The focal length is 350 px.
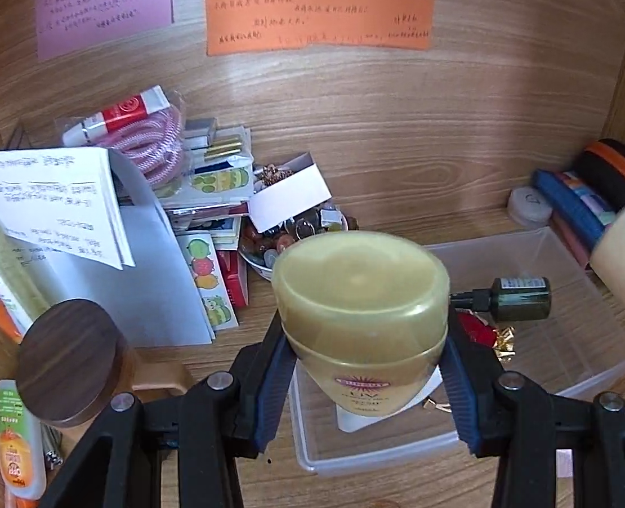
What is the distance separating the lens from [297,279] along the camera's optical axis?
0.096m

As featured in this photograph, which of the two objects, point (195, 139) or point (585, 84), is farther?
point (585, 84)

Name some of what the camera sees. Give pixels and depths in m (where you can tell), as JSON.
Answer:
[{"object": "wooden-lidded jar", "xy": [70, 359]}, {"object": "gold sunscreen bottle", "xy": [362, 292], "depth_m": 0.090}, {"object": "clear plastic box", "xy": [588, 337]}, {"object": "dark green dropper bottle", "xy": [517, 298], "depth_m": 0.264}]

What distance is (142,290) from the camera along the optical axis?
0.852 feet

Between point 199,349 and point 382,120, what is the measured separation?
0.285m

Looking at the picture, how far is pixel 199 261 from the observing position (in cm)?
26.2

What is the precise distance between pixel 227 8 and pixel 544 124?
0.395 meters

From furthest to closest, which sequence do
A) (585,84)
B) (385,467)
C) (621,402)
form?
(585,84) > (385,467) > (621,402)

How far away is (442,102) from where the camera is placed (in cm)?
32.1

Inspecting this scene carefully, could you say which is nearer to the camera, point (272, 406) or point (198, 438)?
point (198, 438)

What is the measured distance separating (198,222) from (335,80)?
7.02 inches

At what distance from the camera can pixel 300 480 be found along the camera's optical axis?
21.4 centimetres

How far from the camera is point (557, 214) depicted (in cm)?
36.9

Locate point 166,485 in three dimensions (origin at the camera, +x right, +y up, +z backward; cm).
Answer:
(-12.0, -17.8, -20.7)

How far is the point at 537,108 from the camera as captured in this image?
1.089 ft

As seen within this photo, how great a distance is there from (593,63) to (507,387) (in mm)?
468

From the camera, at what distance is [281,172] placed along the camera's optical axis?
301mm

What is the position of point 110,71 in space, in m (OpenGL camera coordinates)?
(-0.194, 0.159, -0.246)
